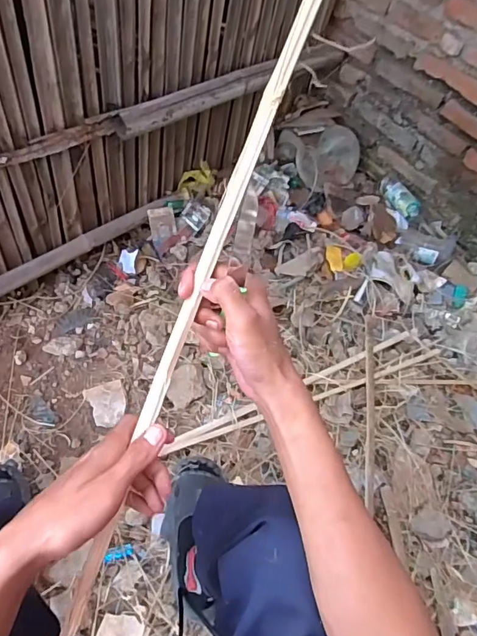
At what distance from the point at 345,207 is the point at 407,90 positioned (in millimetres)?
365

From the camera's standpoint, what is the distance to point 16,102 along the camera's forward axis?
0.901m

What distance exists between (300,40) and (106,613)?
95.0 centimetres

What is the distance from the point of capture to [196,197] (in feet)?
4.618

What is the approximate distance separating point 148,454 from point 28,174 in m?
0.883

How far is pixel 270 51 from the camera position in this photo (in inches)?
52.71

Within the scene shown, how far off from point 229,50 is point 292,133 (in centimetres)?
38.1

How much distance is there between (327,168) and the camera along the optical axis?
1.629m

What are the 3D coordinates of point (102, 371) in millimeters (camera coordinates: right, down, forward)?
(-345, 135, 1125)

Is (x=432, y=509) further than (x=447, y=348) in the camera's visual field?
No

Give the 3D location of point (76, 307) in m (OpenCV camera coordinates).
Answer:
(-0.446, -0.024, 1.227)

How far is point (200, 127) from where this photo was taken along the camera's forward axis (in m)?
1.354

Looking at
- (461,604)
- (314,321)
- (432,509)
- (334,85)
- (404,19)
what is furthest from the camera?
(334,85)

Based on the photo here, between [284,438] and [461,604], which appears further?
[461,604]

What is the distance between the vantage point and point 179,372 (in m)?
1.132

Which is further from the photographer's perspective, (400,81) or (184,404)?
(400,81)

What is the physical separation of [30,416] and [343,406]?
0.739m

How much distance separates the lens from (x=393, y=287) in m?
1.408

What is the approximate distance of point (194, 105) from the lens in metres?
1.178

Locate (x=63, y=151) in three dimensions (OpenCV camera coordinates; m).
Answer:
(-0.406, -0.376, 1.045)

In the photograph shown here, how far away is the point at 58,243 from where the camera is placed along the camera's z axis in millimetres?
1204

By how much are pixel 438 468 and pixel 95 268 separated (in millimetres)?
1009

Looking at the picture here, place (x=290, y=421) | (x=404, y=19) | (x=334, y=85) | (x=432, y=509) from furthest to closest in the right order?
(x=334, y=85) > (x=404, y=19) > (x=432, y=509) > (x=290, y=421)
